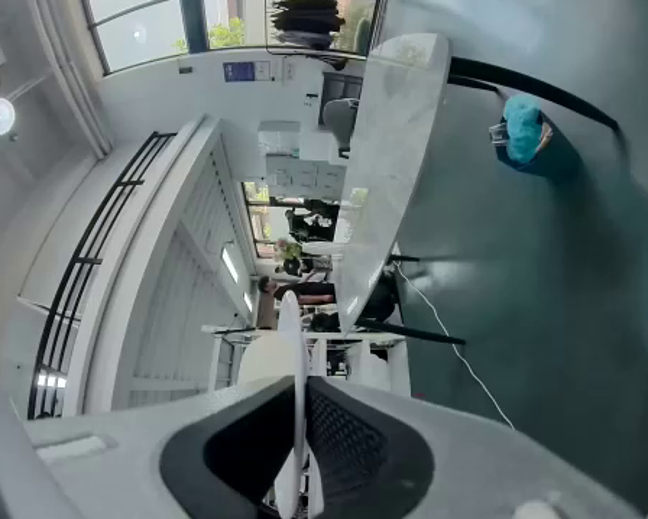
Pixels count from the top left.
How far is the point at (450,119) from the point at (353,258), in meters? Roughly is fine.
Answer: The segment joining the point at (450,119) and the point at (353,258) has a length of 1.29 m.
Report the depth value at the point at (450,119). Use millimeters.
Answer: Along the camera's viewing axis, the point at (450,119) is 1297 mm out.
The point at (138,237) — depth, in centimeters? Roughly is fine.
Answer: The range from the camera to the point at (138,237) is 179 cm.
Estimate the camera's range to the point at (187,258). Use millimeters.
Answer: In this image, the depth of the point at (187,258) is roughly 2961 mm.
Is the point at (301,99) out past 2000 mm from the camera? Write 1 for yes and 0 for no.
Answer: 1
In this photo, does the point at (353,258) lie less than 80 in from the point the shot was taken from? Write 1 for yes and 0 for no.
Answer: 1
